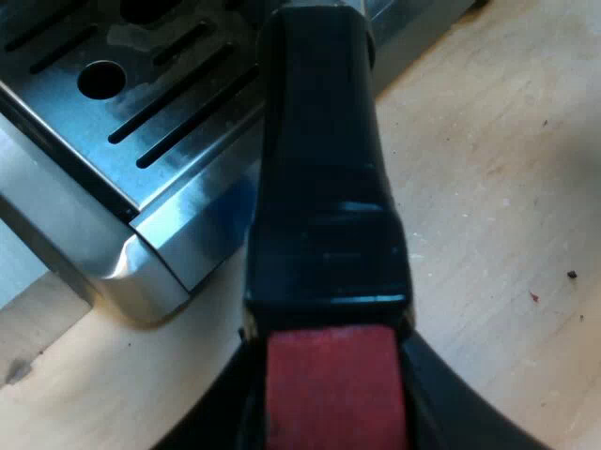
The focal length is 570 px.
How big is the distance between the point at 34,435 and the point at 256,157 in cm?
14.5

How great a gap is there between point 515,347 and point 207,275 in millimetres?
142

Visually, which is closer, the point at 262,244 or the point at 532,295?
the point at 262,244

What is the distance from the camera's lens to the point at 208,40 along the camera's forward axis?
0.24 metres

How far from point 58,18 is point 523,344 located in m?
0.25

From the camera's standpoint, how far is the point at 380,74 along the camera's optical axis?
10.46 inches

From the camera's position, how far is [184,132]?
22.8 cm

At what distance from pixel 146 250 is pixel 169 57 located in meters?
0.09

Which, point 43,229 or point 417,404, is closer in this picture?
point 417,404

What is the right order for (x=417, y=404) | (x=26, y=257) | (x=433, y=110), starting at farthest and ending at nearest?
(x=433, y=110)
(x=26, y=257)
(x=417, y=404)

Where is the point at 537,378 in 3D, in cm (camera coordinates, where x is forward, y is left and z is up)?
(25.0, -10.0, -6.1)

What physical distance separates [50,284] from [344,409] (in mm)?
169

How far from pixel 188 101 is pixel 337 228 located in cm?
16.2

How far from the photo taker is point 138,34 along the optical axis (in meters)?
0.24

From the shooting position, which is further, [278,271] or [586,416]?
[586,416]

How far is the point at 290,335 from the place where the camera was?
85 mm

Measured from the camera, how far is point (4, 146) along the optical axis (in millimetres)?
223

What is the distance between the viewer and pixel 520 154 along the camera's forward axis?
297 millimetres

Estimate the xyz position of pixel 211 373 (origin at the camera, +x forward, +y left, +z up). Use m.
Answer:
(0.246, 0.041, -0.058)

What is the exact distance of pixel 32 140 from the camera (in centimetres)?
22.6

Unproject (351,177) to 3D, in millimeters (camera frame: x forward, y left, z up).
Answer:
(96, -7, 10)

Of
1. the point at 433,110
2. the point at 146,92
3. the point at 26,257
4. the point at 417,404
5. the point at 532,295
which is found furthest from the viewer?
the point at 433,110

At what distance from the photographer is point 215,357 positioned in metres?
0.25
